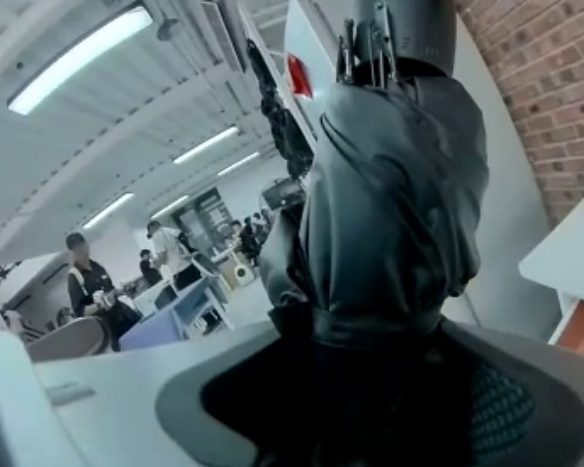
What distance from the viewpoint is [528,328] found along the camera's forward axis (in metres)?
0.707

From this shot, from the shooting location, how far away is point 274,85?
1.200 meters

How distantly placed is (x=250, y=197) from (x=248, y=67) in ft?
8.235

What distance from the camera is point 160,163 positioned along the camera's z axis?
445.2 cm

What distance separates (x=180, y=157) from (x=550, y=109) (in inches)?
189.88

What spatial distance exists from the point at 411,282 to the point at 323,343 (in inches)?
1.58

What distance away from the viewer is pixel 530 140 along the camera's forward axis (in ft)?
2.071

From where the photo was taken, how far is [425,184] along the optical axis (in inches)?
3.09

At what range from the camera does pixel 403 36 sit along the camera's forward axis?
0.077 metres

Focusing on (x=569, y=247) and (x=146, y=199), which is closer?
(x=569, y=247)

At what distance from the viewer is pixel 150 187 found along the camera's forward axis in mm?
4507

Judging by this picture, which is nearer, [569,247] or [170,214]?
[569,247]

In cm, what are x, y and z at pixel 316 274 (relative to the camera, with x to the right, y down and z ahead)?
(0.9, 1.5, 9.6)

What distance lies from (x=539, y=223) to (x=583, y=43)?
65.7cm

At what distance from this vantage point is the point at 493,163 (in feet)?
2.063

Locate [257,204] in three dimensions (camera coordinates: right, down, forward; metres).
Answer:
(-0.673, -0.541, 4.971)

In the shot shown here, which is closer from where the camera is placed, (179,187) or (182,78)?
(182,78)

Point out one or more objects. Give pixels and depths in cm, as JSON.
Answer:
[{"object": "umbrella", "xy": [387, 184], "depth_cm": 8.0}]
